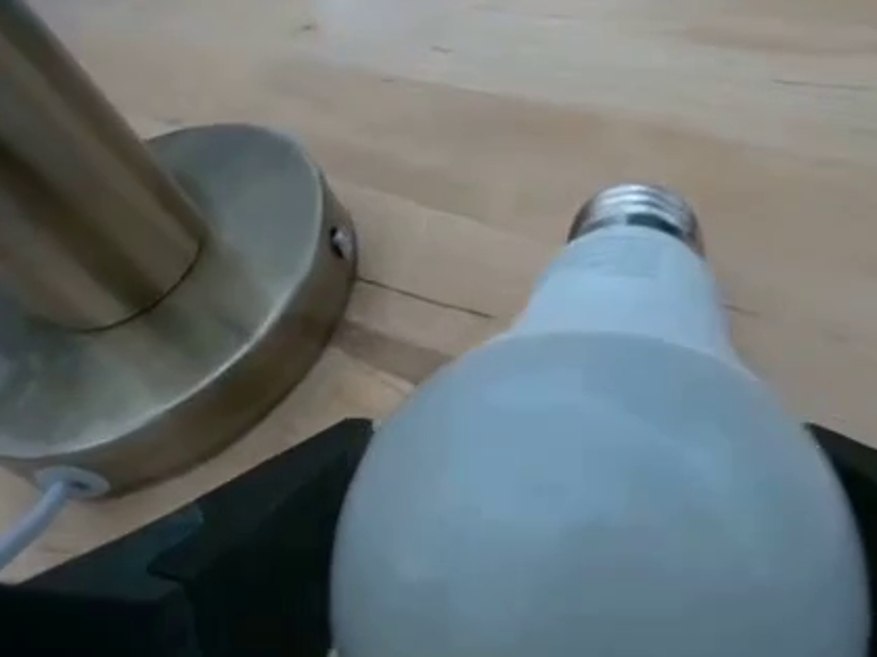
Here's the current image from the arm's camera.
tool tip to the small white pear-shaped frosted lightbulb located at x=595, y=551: 5.1 centimeters
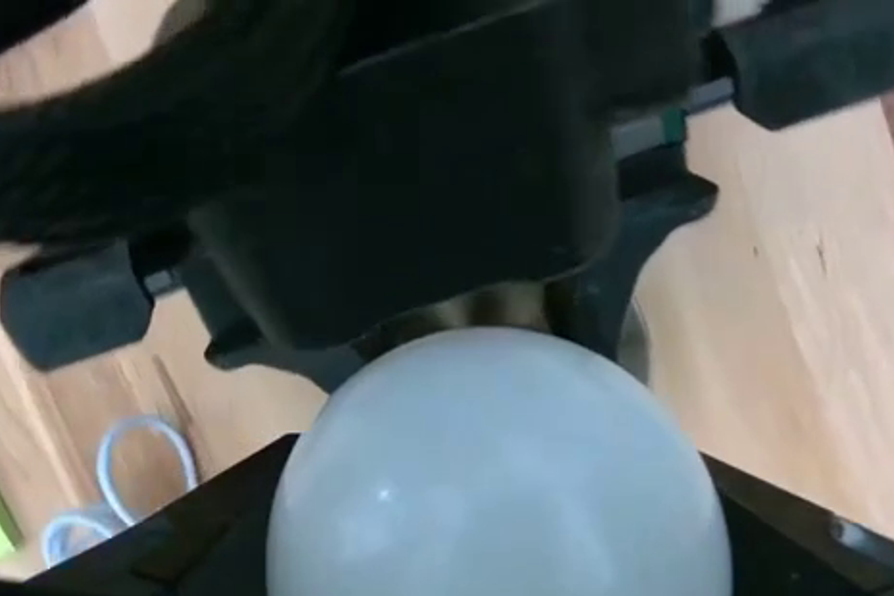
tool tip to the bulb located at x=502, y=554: 3.9 centimeters
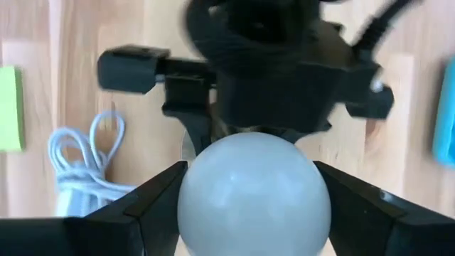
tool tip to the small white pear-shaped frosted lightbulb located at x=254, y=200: 3.7 centimeters
